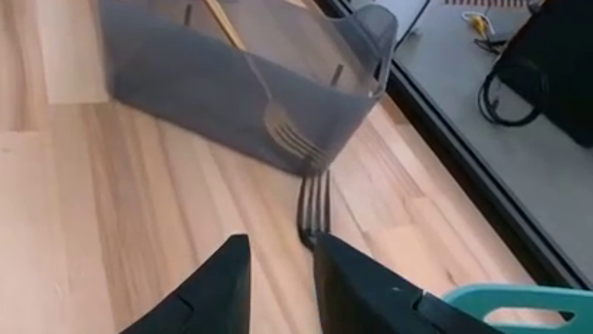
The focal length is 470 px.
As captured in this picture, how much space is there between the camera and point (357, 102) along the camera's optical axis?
288 millimetres

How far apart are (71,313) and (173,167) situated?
116 millimetres

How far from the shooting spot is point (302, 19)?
394 millimetres

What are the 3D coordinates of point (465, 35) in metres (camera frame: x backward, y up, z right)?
(-2.645, 0.716, 0.909)

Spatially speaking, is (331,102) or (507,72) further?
(507,72)

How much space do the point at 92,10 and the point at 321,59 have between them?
209 millimetres

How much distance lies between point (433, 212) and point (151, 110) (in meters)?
0.219

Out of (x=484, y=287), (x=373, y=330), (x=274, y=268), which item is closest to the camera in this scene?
(x=373, y=330)

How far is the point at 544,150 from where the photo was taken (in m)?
2.035

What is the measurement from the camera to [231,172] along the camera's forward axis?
318 millimetres

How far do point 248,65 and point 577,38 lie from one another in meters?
2.128

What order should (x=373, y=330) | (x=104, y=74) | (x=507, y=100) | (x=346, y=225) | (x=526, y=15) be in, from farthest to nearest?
(x=526, y=15) > (x=507, y=100) > (x=104, y=74) > (x=346, y=225) > (x=373, y=330)

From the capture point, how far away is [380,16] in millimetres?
369

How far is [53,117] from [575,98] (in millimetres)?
2240

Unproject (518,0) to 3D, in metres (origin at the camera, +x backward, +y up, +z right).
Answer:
(-3.312, 1.120, 1.484)

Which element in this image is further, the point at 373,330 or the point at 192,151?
the point at 192,151

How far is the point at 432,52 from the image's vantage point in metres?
2.387

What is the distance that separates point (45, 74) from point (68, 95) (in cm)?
2.9

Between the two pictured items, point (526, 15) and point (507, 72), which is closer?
point (507, 72)

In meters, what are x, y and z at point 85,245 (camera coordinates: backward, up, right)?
(-0.245, -0.043, -0.117)

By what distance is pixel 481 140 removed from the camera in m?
1.949

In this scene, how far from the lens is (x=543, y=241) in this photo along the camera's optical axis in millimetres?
341

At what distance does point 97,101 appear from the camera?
324 mm
